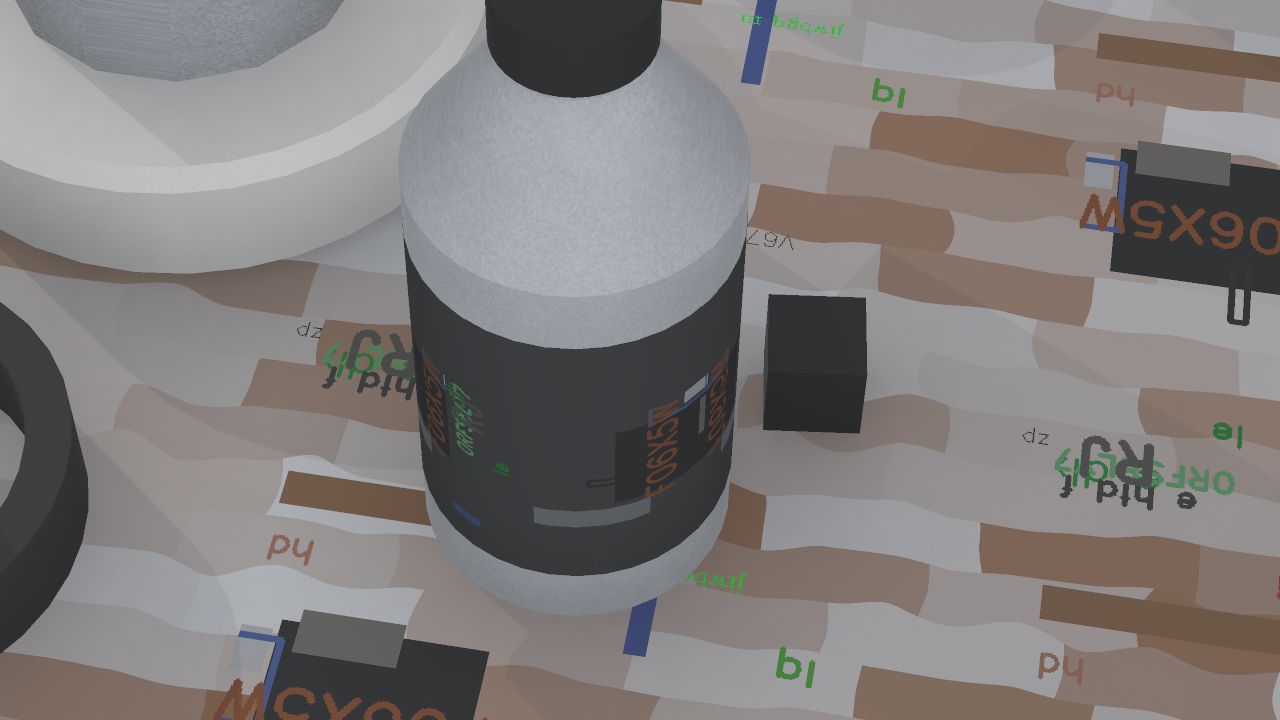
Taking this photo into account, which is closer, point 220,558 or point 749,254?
point 220,558

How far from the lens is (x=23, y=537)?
552 millimetres

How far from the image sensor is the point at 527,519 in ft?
1.790

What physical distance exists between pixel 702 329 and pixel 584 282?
1.32 inches

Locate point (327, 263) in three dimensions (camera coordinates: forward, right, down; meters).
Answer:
(0.627, -0.070, -0.022)

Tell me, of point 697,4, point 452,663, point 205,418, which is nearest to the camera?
point 452,663

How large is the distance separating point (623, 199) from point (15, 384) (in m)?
0.158

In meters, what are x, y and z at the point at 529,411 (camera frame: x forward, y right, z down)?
(0.517, -0.020, 0.009)

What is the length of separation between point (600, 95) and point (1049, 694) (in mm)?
166

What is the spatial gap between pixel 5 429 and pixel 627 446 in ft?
0.494

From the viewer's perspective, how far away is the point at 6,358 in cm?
57.9

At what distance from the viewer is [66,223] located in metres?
0.611

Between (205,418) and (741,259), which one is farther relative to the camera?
(205,418)

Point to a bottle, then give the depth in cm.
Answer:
[575,304], 49.0 cm

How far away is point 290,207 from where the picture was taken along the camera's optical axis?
2.000 feet

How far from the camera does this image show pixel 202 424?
0.599 meters

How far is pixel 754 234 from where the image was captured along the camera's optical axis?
633 mm

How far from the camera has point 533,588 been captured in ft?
1.855
